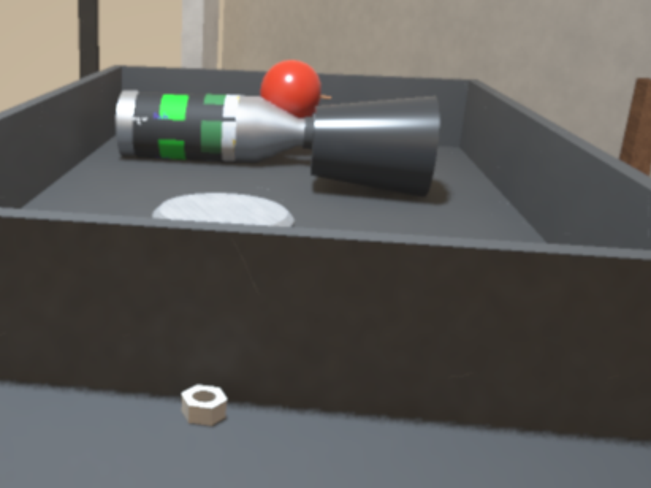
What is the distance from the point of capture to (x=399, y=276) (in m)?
0.310

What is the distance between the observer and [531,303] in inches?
12.37

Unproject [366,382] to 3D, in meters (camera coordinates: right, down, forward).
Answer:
(0.016, 0.057, 0.324)

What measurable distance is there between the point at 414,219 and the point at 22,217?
0.357 metres

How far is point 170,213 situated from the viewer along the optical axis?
449mm

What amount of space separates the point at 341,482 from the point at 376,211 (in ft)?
1.171

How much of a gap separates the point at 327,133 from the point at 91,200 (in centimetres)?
19.5

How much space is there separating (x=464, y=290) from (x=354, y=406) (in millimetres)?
66

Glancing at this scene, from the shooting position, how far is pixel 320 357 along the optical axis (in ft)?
1.050

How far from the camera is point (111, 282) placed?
0.308 meters

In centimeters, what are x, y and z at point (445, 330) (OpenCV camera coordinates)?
(4.6, 3.4, 31.7)

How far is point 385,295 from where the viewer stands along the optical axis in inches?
12.29

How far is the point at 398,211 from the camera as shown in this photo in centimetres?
62.2

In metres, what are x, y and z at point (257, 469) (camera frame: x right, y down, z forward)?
(-0.025, 0.082, 0.280)

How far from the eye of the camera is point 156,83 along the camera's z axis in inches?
33.91

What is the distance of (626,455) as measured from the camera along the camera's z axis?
319 millimetres
